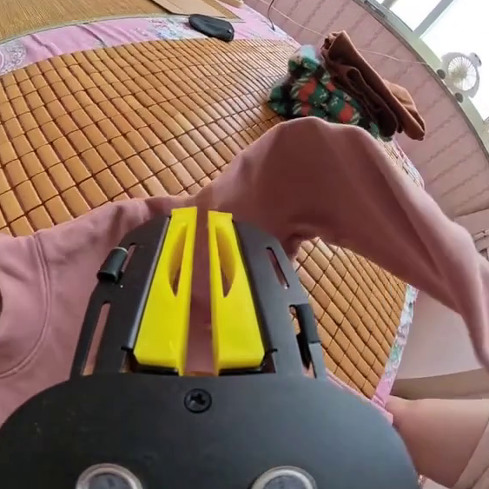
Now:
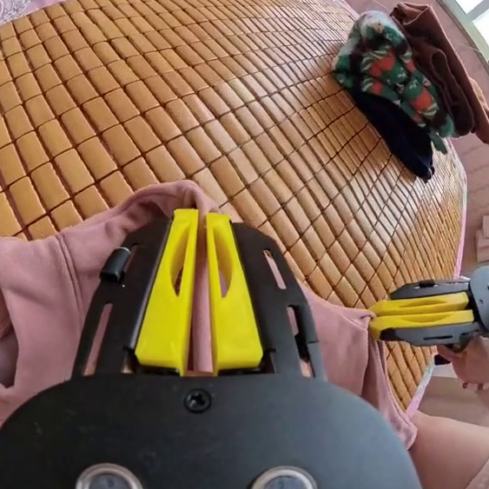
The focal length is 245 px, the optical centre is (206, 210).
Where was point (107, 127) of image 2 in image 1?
[84, 150]
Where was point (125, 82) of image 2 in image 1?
[97, 120]
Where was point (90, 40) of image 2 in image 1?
[72, 89]
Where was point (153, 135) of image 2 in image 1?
[116, 155]
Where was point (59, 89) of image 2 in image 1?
[51, 125]
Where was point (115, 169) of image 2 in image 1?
[90, 178]
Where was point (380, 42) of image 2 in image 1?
[302, 71]
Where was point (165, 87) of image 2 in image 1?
[125, 123]
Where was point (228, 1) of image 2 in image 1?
[180, 52]
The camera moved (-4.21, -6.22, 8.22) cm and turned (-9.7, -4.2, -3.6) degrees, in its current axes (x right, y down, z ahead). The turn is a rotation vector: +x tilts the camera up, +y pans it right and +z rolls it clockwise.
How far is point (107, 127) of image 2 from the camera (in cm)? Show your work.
In image 1: (84, 150)
Lens distortion: too large to triangulate
Estimated depth ≈ 21.3 cm
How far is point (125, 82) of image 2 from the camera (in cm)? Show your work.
In image 1: (97, 120)
Lens distortion: too large to triangulate
Estimated depth ≈ 23.3 cm
